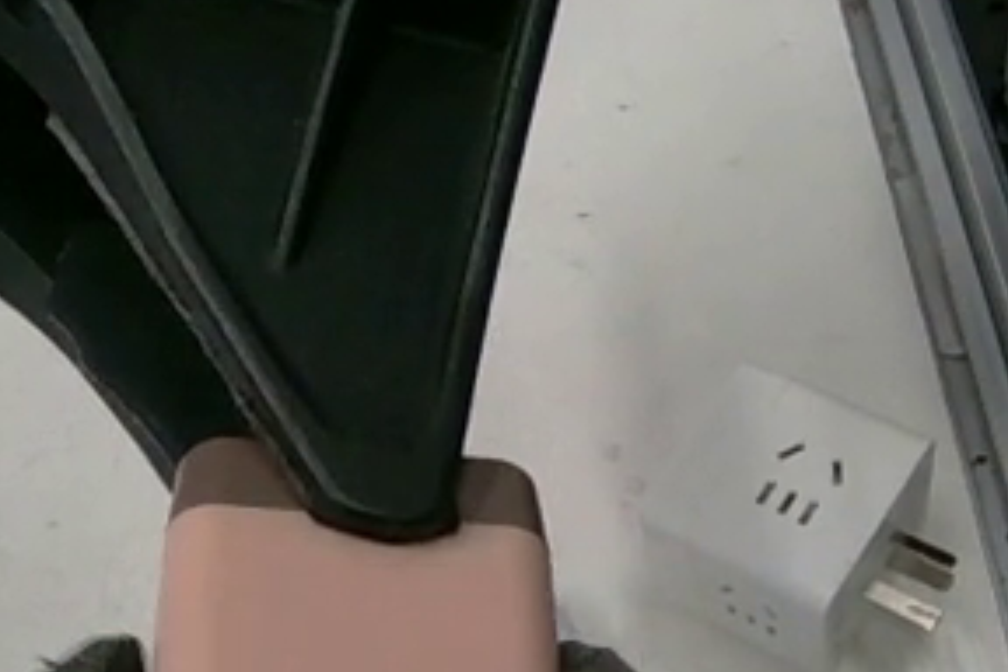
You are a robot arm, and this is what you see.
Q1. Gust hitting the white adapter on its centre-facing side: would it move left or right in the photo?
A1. right

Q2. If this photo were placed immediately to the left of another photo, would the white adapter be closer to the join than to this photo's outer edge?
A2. yes

